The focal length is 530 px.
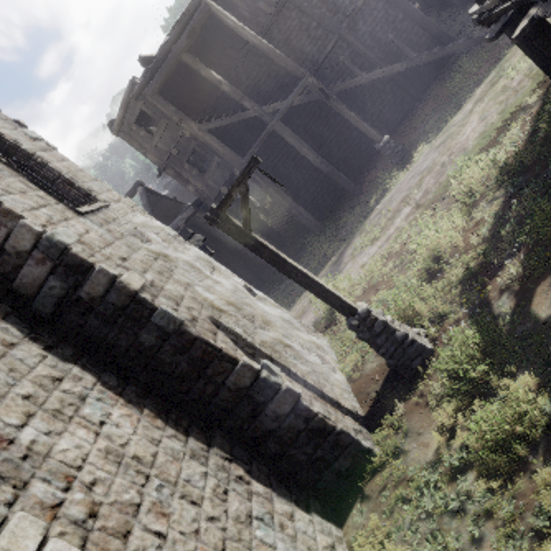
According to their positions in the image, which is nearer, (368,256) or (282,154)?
(368,256)

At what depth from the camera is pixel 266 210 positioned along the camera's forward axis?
3401 cm

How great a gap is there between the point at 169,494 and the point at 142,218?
800 cm

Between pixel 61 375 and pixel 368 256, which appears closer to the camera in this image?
pixel 61 375

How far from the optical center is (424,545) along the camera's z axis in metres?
7.42

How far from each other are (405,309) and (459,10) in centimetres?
2128

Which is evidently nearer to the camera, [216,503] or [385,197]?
[216,503]

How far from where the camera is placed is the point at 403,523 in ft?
26.1

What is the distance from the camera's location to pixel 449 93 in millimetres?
21862

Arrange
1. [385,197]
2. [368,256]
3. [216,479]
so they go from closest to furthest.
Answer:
[216,479], [368,256], [385,197]

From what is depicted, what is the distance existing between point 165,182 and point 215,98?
1626cm

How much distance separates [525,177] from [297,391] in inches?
301

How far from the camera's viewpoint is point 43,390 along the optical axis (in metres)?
7.07

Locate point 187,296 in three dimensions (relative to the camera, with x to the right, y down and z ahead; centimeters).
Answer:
(-170, 41, 1017)

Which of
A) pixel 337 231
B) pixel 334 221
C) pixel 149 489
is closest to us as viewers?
pixel 149 489

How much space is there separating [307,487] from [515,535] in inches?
153

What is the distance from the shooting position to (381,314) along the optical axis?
10.8 metres

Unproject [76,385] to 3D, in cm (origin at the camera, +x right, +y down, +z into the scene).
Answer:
(-290, 160, 766)

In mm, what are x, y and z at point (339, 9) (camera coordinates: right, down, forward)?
(2871, -12012, 24122)

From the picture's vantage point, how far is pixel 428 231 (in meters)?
13.4

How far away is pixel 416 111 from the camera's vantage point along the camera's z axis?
24316mm

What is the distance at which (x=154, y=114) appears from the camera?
23621mm

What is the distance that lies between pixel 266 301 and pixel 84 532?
362 inches
